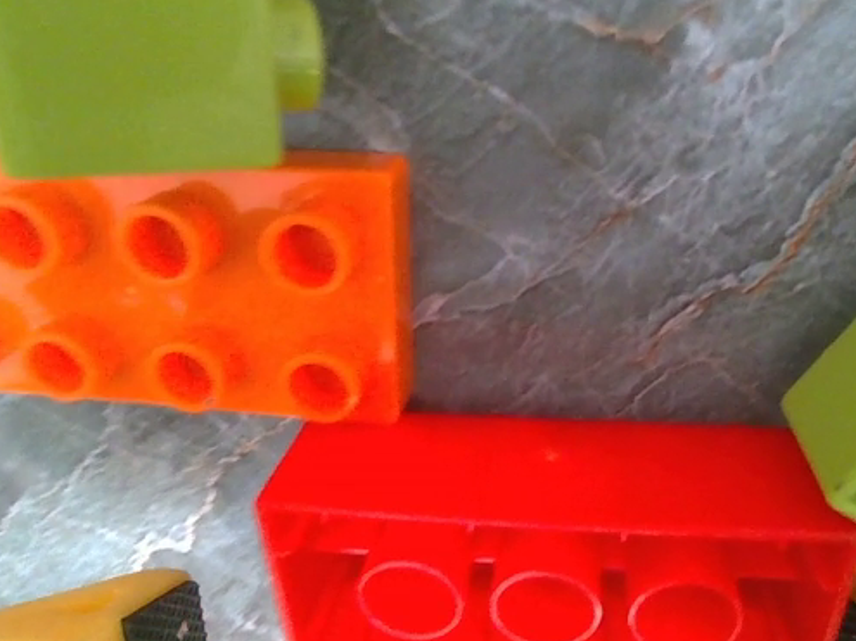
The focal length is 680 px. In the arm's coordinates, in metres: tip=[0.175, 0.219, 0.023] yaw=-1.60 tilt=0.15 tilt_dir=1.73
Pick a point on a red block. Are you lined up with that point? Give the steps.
Red block: at (599, 567)
Spot straight below the gripper: (502, 600)
Gap right in the image ~ 0.013 m
Gap up in the image ~ 0.015 m
Image right, in the arm's axes = (cos(yaw), sin(yaw)) = (cos(-1.60), sin(-1.60)) = (-0.029, -1.000)
Image up, in the arm's axes = (-sin(yaw), cos(yaw)) = (1.000, -0.029)
Move = gap right * image right + gap up * image up = 0.013 * (-0.029, -1.000) + 0.015 * (1.000, -0.029) = (0.015, -0.013) m
Target = tip + move = (0.175, 0.219) + (0.015, -0.013) = (0.190, 0.206) m
Distance to move = sqrt(0.015**2 + (-0.013)**2) = 0.01985 m
Lined up (within 0.02 m)? 0.01985 < 0.02, so yes
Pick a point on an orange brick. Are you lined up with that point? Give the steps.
Orange brick: at (222, 291)
Spot straight below the gripper: (502, 600)
Gap right in the image ~ -0.032 m
Gap up in the image ~ 0.044 m
Image right, in the arm's axes = (cos(yaw), sin(yaw)) = (cos(-1.60), sin(-1.60)) = (-0.029, -1.000)
Image up, in the arm's axes = (-sin(yaw), cos(yaw)) = (1.000, -0.029)
Move = gap right * image right + gap up * image up = -0.032 * (-0.029, -1.000) + 0.044 * (1.000, -0.029) = (0.045, 0.031) m
Target = tip + move = (0.175, 0.219) + (0.045, 0.031) = (0.220, 0.250) m
Distance to move = sqrt(0.045**2 + 0.031**2) = 0.055 m
Lined up (within 0.02 m)? 0.055 >= 0.02, so no
